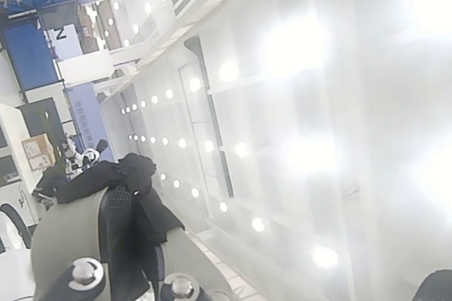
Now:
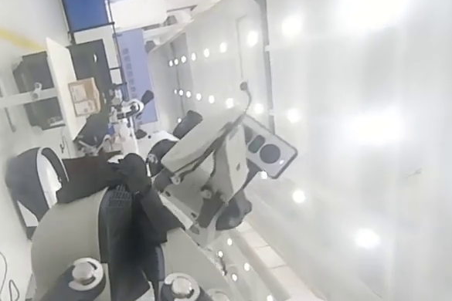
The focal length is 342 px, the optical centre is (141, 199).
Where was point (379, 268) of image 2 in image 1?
[342, 285]
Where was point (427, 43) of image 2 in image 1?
[340, 78]
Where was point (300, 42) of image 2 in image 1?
[238, 85]
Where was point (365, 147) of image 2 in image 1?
[306, 171]
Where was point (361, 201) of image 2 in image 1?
[312, 220]
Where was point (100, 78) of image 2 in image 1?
[52, 133]
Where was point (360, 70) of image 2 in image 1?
[290, 105]
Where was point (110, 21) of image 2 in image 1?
[59, 79]
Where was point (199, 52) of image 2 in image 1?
[148, 99]
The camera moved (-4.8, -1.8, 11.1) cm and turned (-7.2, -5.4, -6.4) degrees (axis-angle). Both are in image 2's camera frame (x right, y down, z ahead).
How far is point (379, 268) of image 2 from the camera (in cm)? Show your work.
Same point in image 1: (342, 285)
Lens distortion: small
Corrected for the turn = (342, 285) rotated by (7.2, 5.4, 6.4) degrees = (372, 268)
Parallax in x = 372 − 379 = -7 px, too small to triangulate
Depth by eye ≈ 487.6 cm
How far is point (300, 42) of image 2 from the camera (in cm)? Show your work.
Same point in image 1: (238, 85)
Lens distortion: small
Corrected for the turn = (238, 85) rotated by (7.2, 5.4, 6.4) degrees = (296, 45)
Parallax in x = 296 − 300 = -4 px, too small to triangulate
Depth by eye ≈ 558.5 cm
